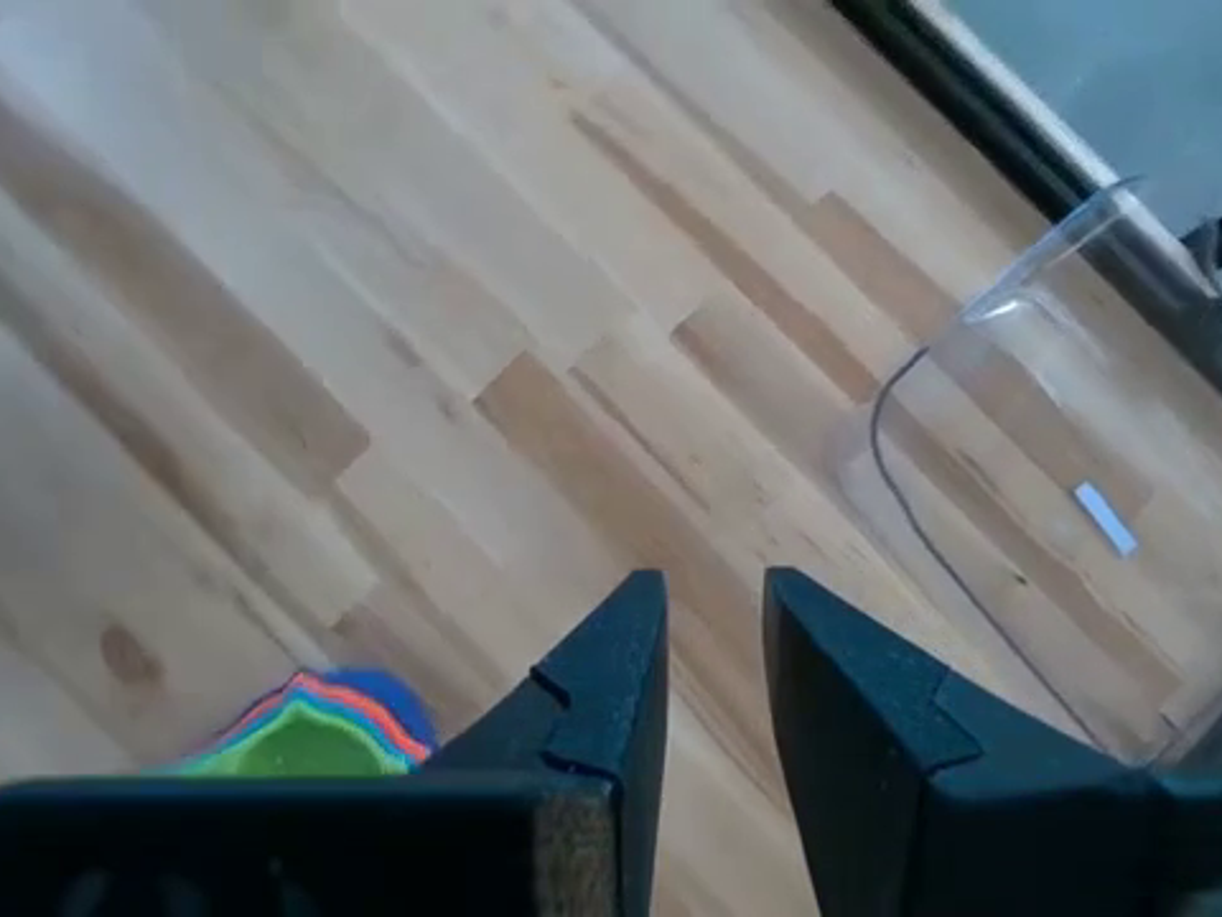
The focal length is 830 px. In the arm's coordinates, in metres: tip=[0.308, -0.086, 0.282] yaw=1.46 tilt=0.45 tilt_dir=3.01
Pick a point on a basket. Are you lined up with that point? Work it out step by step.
Basket: pixel (1088, 551)
Spot straight below the gripper: (659, 555)
Offset right in the image ≈ 0.217 m
Offset up in the image ≈ 0.002 m
Image right, in the arm's axes = (cos(yaw), sin(yaw)) = (cos(1.46), sin(1.46)) = (0.111, 0.994)
Image up, in the arm's axes = (-sin(yaw), cos(yaw)) = (-0.994, 0.111)
Move = offset right · image right + offset up · image up = 0.217 · (0.111, 0.994) + 0.002 · (-0.994, 0.111) = (0.022, 0.216) m
Goal = tip + move = (0.308, -0.086) + (0.022, 0.216) = (0.330, 0.130) m
Length of the move = √(0.022² + 0.216²) = 0.217 m
Lined up (within 0.02 m)? 0.217 ≥ 0.02, so no
